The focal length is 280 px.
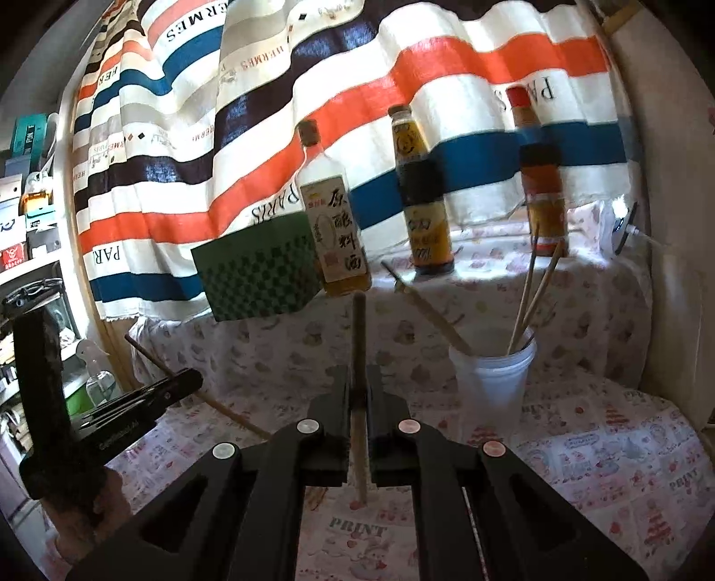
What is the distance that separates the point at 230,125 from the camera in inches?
13.49

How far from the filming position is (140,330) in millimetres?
533

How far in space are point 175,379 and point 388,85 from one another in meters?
0.430

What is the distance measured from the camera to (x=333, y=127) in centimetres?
33.5

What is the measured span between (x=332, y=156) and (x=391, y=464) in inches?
15.23

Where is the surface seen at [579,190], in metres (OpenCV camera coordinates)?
(0.298, -0.150, 0.256)

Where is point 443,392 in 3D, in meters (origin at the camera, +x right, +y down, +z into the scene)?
(0.119, 0.125, 0.352)

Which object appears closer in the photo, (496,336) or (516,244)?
(496,336)

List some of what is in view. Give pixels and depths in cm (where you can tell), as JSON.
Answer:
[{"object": "green checkered box", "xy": [259, 277], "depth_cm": 36.4}, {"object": "white cup", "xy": [491, 375], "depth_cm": 23.2}, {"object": "counter", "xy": [626, 469]}]

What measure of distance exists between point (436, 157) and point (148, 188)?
0.531 m

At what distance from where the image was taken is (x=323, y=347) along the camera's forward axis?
1.304 ft

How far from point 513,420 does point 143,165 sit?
75.3 centimetres

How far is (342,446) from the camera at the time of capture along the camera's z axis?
0.071 m

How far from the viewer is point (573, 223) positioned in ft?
1.138

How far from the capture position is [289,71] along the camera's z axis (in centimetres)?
31.8

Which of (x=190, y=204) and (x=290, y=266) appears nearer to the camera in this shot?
(x=290, y=266)

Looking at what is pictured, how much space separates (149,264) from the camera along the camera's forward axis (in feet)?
1.498

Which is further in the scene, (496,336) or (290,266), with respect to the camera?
(290,266)
